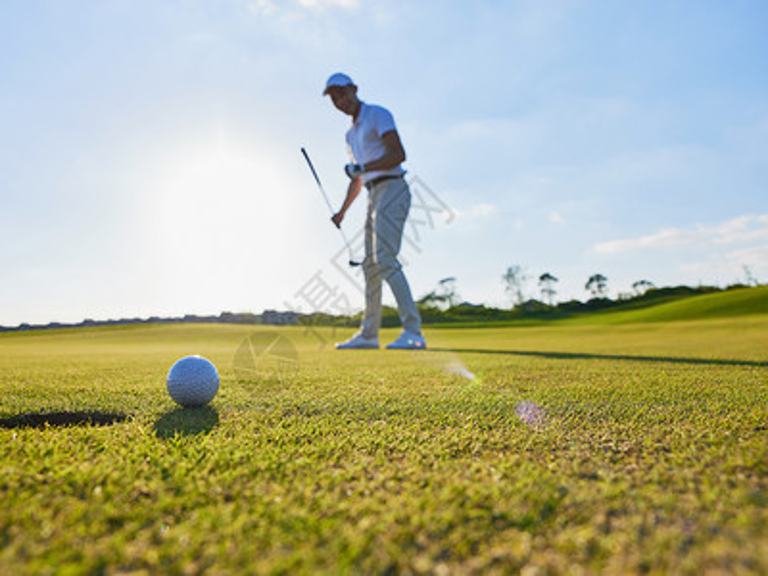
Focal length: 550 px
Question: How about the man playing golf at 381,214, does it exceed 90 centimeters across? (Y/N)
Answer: N

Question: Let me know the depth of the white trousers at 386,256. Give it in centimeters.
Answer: It's roughly 353.2 centimeters from the lens.

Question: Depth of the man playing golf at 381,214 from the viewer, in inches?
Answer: 138.6 inches, roughly.

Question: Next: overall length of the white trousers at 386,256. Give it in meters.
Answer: I'd guess 0.970 meters.

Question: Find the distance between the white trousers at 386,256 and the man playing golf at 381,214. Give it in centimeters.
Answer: 27.1 centimeters

